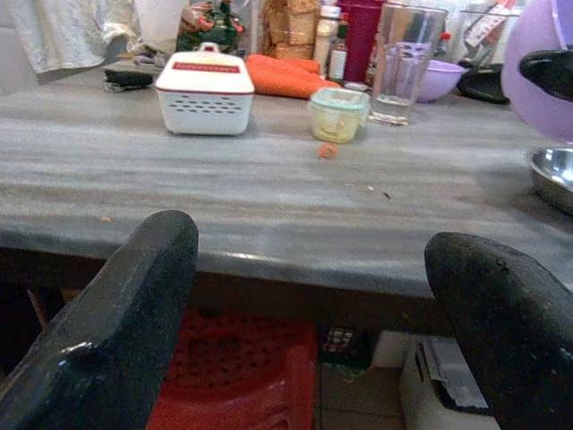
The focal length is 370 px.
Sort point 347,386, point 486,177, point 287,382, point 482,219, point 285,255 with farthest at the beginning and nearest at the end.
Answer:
point 347,386 > point 287,382 > point 486,177 > point 482,219 > point 285,255

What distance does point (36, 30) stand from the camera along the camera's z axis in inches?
30.38

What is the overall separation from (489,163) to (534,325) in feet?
1.364

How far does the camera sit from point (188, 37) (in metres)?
0.656

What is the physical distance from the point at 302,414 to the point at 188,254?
514 mm

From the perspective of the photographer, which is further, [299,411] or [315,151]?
[299,411]

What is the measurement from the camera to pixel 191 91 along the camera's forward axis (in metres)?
0.373

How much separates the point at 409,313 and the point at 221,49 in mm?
585

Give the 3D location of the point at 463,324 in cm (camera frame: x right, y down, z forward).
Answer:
(4.0, 2.6, 8.4)

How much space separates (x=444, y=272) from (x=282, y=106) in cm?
49.4

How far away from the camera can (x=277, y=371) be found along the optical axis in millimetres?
468

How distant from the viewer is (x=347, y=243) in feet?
0.866

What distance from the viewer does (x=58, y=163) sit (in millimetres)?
330

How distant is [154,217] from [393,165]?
0.338 m

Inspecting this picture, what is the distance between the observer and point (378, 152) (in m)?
0.421

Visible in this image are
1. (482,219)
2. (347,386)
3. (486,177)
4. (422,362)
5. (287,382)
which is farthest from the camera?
(347,386)

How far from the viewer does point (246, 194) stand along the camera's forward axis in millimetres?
309

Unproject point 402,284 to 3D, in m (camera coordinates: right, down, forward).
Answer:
(0.074, 0.047, 0.242)

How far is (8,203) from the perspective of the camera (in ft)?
0.887

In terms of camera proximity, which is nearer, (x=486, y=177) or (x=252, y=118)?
(x=486, y=177)

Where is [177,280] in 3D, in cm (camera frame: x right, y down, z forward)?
(-2.6, 1.5, 8.3)

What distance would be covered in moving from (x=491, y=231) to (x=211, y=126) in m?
0.294

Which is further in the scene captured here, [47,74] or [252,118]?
[47,74]
